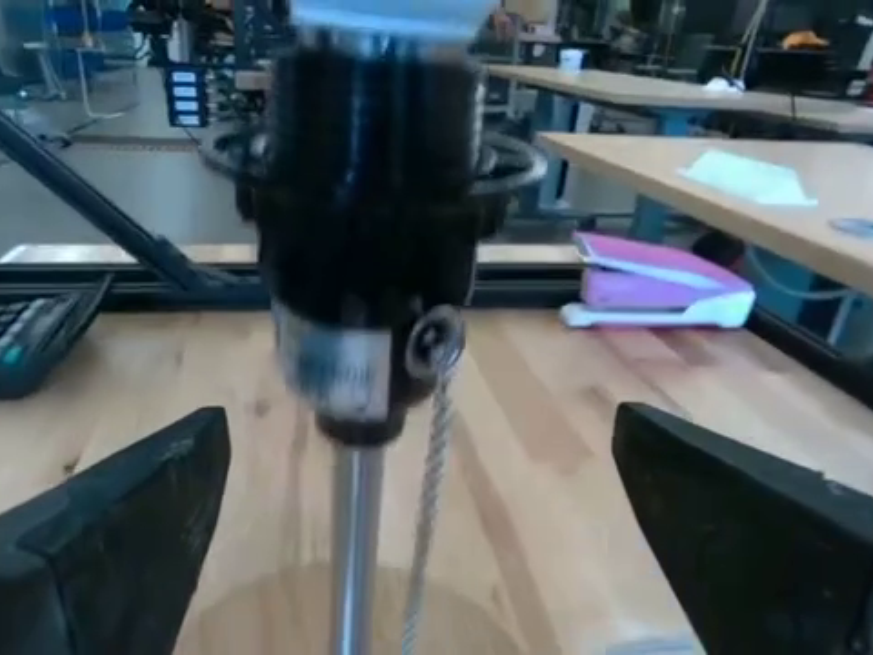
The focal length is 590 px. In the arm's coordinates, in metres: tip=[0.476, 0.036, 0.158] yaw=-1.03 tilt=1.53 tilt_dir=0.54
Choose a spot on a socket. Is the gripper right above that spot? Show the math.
Socket: at (370, 190)
Where the gripper would land: (428, 427)
Error right in the image: about -0.012 m
Error up in the image: about -0.010 m (measured parallel to the ground, though from here the point appears above the landing spot)
Image right, in the arm's axes = (cos(yaw), sin(yaw)) = (cos(-1.03), sin(-1.03)) = (0.515, -0.857)
Image up, in the arm's axes = (-sin(yaw), cos(yaw)) = (0.857, 0.515)
Move = error right * image right + error up * image up = -0.012 * (0.515, -0.857) + (-0.010) * (0.857, 0.515) = (-0.015, 0.005) m
Goal = tip + move = (0.476, 0.036) + (-0.015, 0.005) = (0.461, 0.041) m
Length of the move = sqrt((-0.015)^2 + 0.005^2) = 0.016 m
Lined up (within 0.02 m)? 0.016 < 0.02, so yes
